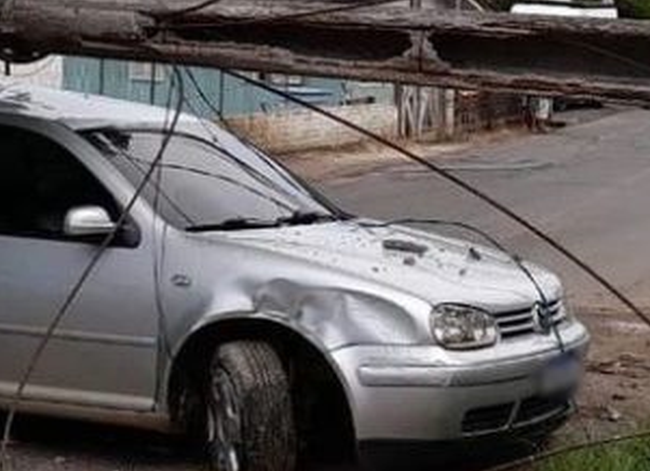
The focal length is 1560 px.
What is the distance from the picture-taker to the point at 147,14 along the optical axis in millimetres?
6259

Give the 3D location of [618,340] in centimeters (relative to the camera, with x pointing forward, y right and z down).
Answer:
(1028, 191, 68)

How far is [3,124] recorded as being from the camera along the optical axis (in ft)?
24.4

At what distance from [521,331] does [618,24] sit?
150 centimetres

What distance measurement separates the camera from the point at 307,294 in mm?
6422

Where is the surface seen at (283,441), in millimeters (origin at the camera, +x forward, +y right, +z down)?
(6411, -169, 841)

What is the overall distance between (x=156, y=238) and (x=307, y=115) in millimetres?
23228

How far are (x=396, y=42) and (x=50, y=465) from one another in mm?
2482

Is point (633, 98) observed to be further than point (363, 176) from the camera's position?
No

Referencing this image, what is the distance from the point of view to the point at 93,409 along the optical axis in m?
6.88

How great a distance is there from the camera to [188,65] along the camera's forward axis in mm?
6368

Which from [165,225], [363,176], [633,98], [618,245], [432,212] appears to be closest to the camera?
[633,98]

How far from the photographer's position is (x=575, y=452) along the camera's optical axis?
6699mm

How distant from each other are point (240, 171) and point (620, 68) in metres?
2.43

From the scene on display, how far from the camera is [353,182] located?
918 inches

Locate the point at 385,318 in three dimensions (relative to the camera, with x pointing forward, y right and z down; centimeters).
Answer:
(629, 24, 33)

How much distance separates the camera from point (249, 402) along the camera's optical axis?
20.9 feet

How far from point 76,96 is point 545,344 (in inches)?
113

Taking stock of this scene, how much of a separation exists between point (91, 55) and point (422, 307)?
1.73 metres

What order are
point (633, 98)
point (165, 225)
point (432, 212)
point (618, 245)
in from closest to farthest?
point (633, 98) → point (165, 225) → point (618, 245) → point (432, 212)

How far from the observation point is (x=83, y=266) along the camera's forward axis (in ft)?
22.6

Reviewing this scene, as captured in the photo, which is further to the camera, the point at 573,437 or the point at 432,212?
the point at 432,212
